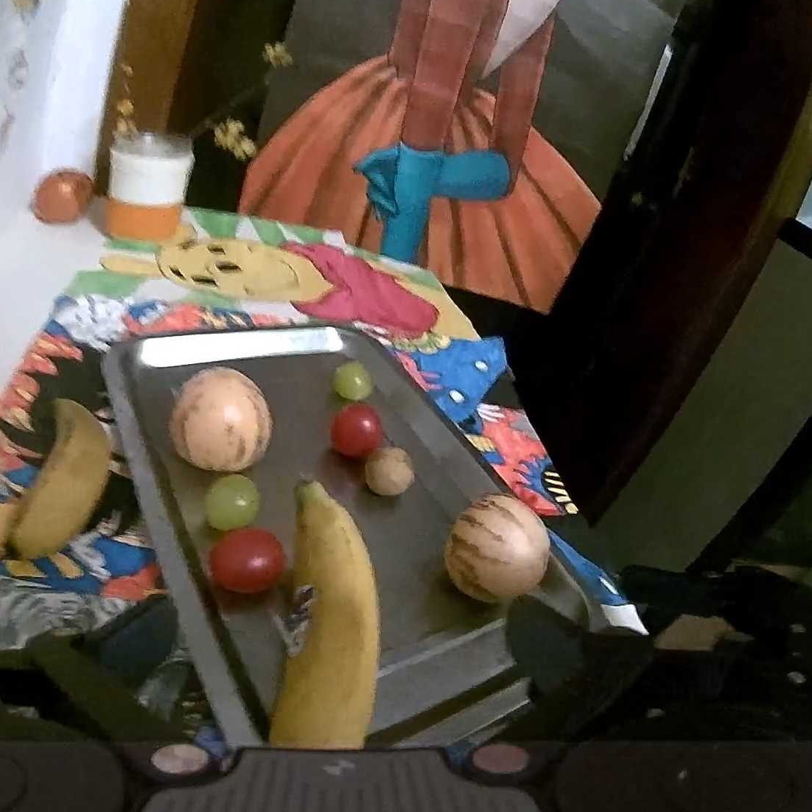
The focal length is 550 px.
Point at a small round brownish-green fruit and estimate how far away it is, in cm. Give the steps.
Pixel: (390, 467)
Edges: (389, 446), (389, 496)
Size in pixels = 496 - 446 = 50 px
Actual size ≈ 2.7 cm
Depth = focal length × actual size / size in pixels = 550 × 2.7 / 50 = 29.7 cm
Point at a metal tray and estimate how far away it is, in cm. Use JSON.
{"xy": [447, 684], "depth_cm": 22.6}
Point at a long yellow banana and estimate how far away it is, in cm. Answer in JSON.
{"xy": [63, 497], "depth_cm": 21.4}
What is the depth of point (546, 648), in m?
0.11
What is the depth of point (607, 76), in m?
0.65
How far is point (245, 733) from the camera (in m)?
0.18
